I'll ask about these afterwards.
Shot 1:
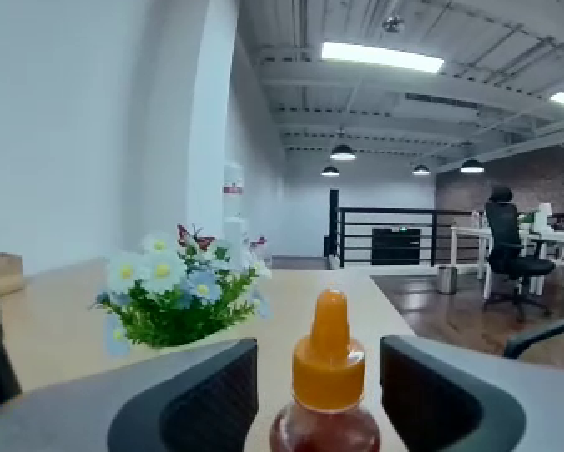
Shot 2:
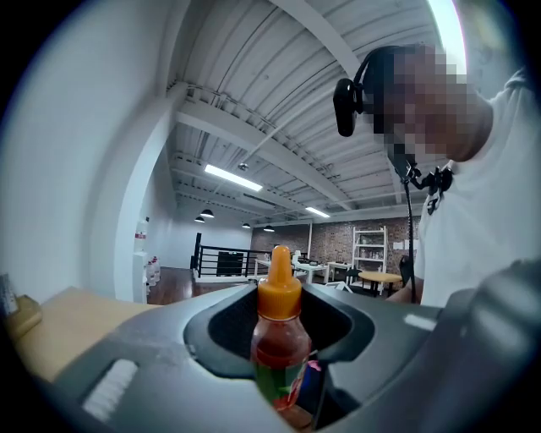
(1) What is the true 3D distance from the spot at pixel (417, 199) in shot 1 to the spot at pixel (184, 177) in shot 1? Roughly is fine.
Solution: Just about 437 cm.
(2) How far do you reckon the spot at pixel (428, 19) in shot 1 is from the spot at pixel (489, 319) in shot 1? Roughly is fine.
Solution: Just about 301 cm.
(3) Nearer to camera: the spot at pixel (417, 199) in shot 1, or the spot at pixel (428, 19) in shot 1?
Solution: The spot at pixel (428, 19) in shot 1 sits closer.
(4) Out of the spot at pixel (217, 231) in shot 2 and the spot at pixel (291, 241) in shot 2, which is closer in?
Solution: That would be the spot at pixel (217, 231) in shot 2.
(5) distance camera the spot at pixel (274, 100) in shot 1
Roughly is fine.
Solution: I'd estimate 436 cm.
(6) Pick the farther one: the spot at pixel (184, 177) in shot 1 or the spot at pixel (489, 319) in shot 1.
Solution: I'd go with the spot at pixel (489, 319) in shot 1.
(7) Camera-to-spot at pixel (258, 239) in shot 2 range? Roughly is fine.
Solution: Maybe 534 cm.
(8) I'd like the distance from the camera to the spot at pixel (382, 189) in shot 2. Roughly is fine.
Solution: Roughly 288 cm from the viewpoint.
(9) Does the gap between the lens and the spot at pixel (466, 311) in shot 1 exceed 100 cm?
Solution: yep
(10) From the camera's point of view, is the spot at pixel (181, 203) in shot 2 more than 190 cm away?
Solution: yep
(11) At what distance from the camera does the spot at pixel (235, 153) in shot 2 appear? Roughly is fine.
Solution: About 246 cm.
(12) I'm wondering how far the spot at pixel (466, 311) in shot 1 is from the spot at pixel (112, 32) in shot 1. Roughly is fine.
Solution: Roughly 321 cm.
